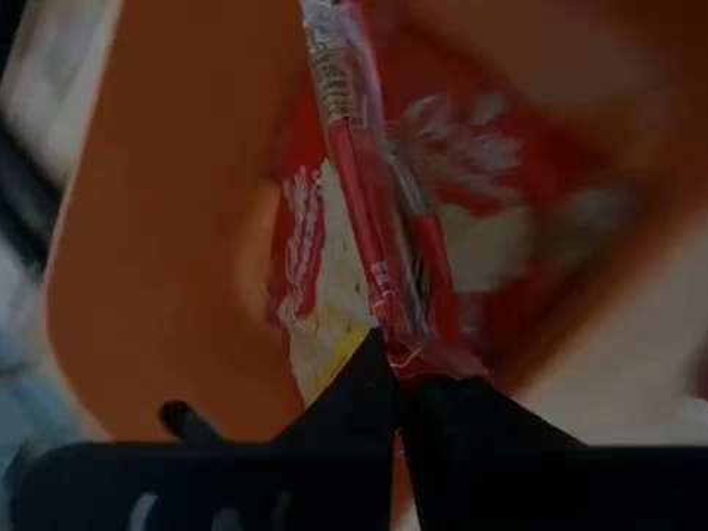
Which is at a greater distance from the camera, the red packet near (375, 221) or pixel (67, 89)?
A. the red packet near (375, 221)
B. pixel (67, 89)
B. pixel (67, 89)
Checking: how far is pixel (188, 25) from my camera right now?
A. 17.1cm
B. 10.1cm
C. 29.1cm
A. 17.1cm
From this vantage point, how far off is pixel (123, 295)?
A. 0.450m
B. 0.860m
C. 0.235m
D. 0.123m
C. 0.235m
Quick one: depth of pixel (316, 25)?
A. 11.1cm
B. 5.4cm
A. 11.1cm
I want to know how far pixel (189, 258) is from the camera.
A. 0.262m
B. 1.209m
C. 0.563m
A. 0.262m
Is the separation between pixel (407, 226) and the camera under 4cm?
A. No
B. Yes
A. No
